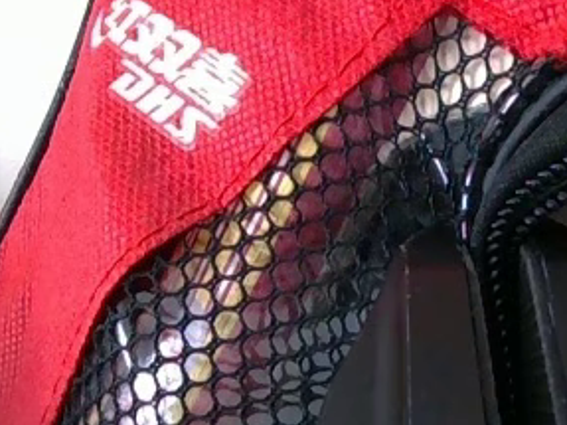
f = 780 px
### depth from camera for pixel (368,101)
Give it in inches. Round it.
That's 4 inches.

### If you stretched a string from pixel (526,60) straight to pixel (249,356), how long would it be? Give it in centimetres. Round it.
Around 5 centimetres.

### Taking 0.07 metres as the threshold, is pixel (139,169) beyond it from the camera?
Yes.

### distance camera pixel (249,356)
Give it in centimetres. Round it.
I'd estimate 11 centimetres.

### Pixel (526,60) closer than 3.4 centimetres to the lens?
No.

